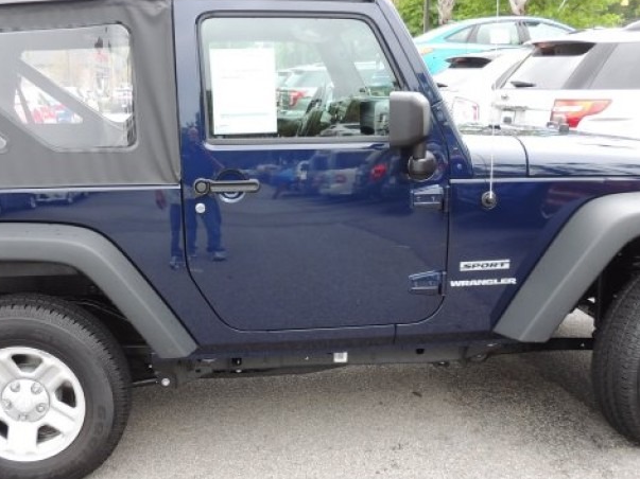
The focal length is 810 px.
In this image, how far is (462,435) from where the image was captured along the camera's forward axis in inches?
147

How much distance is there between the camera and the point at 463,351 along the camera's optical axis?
142 inches

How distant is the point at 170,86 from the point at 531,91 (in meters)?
4.75

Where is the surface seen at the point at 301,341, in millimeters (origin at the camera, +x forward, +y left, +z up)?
(3346, 75, -424)

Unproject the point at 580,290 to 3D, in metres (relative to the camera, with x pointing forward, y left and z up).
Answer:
(3.31, -1.03, -0.21)

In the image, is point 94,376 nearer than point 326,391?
Yes

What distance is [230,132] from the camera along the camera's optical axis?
3.09 m

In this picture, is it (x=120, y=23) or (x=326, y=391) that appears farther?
(x=326, y=391)

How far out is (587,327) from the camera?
496 centimetres

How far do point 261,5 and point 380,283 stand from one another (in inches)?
46.2

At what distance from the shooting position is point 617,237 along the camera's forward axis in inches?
129

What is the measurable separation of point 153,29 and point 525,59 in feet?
17.6

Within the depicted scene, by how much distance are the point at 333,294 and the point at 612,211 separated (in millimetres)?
1148

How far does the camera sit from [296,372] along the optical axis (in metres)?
3.49

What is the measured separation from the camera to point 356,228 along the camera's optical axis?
3222 millimetres

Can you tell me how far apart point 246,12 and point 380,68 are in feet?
1.85

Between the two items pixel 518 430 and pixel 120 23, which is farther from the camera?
pixel 518 430

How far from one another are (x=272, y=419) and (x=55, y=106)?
1806 mm

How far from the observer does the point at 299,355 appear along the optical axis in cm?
341

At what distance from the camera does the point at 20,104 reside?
118 inches

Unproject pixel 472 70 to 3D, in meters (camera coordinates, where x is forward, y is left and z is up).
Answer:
(10.43, -1.88, 2.09)
